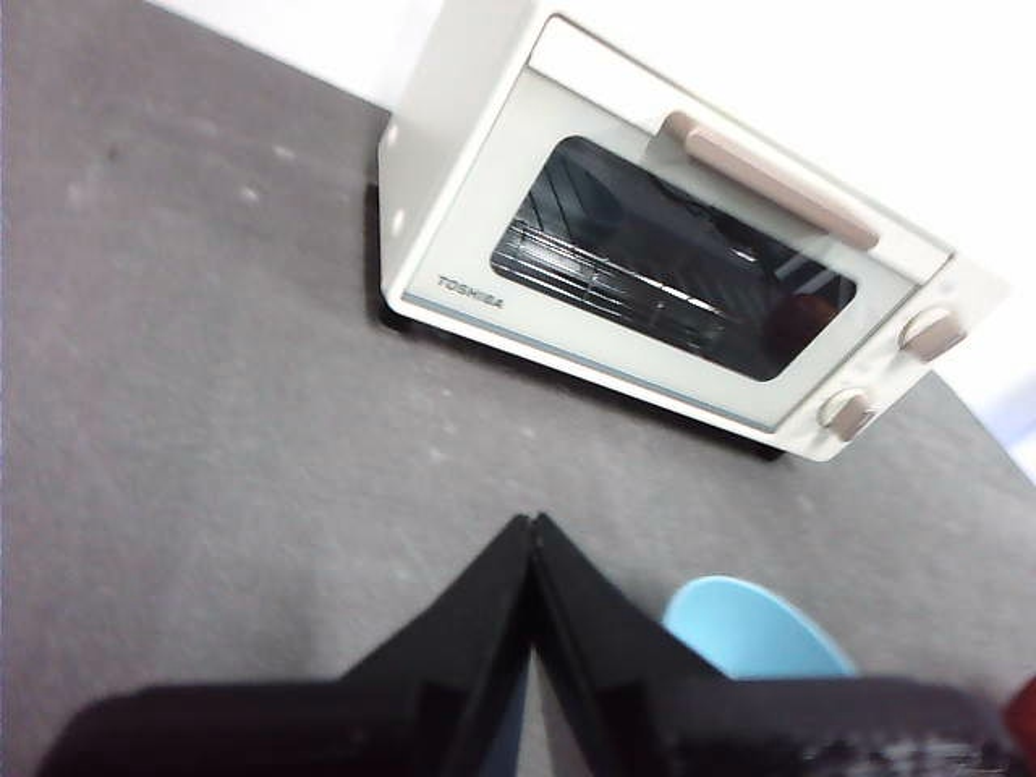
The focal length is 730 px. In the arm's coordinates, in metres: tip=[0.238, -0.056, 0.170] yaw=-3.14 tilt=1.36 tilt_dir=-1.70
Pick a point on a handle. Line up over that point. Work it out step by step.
Handle: pixel (714, 149)
Going straight down, the gripper lands: below the picture
Gap right in the picture ≈ 0.077 m
Gap up in the picture ≈ 0.264 m
Picture right, in the arm's axes = (cos(yaw), sin(yaw)) = (cos(-3.14), sin(-3.14)) = (-1.000, -0.002)
Picture up, in the arm's axes = (-sin(yaw), cos(yaw)) = (0.002, -1.000)
Move = gap right × picture right + gap up × picture up = 0.077 × (-1.000, -0.002) + 0.264 × (0.002, -1.000) = (-0.076, -0.264) m
Goal = tip + move = (0.238, -0.056) + (-0.076, -0.264) = (0.162, -0.320) m
Distance to move = √((-0.076)² + (-0.264)²) = 0.275 m
Lined up before the move (within 0.02 m)? 0.275 ≥ 0.02, so no
